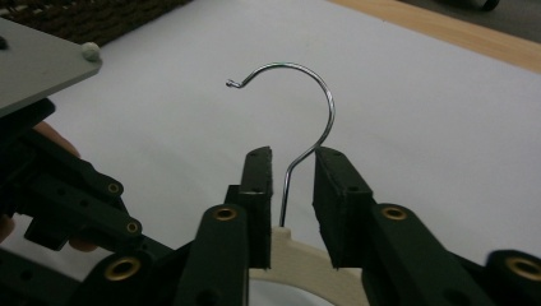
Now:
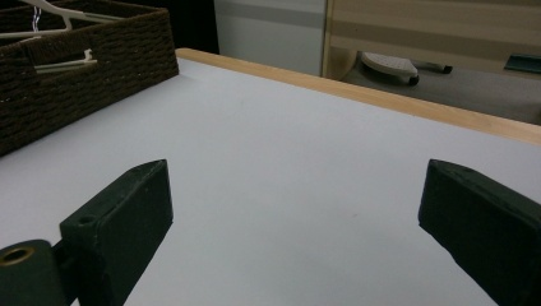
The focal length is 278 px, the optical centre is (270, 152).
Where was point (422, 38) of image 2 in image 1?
out of view
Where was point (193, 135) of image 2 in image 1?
[240, 96]
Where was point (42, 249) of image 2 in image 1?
on the gripper
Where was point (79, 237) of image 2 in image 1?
on the gripper
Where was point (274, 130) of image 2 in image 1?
[359, 97]
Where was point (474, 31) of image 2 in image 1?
out of view
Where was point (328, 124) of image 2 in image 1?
[440, 93]
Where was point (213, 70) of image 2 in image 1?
out of view
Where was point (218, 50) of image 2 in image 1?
out of view
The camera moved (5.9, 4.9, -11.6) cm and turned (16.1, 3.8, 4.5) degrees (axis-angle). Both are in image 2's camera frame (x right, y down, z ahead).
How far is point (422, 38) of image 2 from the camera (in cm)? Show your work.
In image 1: out of view, so can't triangulate
Depth by eye ≈ 122.8 cm
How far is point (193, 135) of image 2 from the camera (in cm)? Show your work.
In image 1: (240, 96)
Lens distortion: small
With the camera's turn undone = (240, 96) rotated by (-16.1, -3.8, -4.5) degrees = (220, 178)
Disparity in y = 178 - 135 = 43 px
Pixels from centre = 178 - 152 = 26 px
Depth = (focal length · move down - pixels from centre · move ahead) / disparity = (278 · 4.9 - 26 · (-11.6)) / 43 = (1362.2 - (-301.6)) / 43 = 1663.8 / 43 = 38.7 cm
